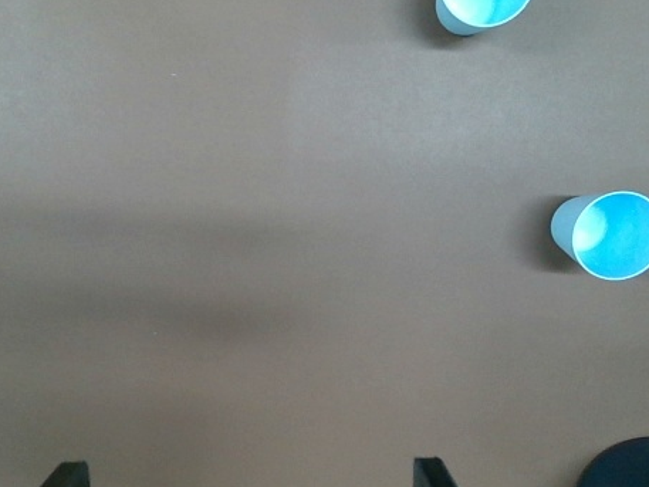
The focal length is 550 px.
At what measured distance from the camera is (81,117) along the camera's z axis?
1.827 feet

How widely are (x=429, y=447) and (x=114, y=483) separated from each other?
0.369m

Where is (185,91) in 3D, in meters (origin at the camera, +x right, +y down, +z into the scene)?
(-0.140, -0.152, 0.549)

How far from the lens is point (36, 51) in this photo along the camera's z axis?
1.797 ft

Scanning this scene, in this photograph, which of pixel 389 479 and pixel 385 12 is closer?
pixel 385 12

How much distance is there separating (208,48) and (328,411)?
1.305 ft

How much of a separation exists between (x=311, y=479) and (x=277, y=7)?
0.500 metres

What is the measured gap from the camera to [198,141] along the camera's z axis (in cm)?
55.7

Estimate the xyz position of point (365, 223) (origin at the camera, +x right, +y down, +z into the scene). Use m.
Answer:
(0.041, -0.020, 0.563)

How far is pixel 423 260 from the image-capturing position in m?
0.567

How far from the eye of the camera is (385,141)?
55.0 centimetres

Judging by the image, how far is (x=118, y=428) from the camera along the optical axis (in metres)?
0.610

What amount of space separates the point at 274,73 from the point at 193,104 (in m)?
0.087

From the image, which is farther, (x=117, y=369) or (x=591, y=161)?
(x=117, y=369)

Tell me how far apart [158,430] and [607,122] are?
56.7cm

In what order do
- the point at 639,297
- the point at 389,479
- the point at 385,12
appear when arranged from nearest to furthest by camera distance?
1. the point at 385,12
2. the point at 639,297
3. the point at 389,479

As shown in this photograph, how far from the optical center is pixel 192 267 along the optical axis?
57.7 centimetres

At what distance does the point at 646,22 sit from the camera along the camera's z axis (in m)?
0.525

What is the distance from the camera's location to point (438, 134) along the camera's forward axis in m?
0.547

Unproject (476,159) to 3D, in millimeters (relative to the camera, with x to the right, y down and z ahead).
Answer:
(148, -81, 550)

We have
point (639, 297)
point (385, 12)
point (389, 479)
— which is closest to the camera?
point (385, 12)

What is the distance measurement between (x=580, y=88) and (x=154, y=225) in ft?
1.443

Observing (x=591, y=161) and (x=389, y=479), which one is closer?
(x=591, y=161)
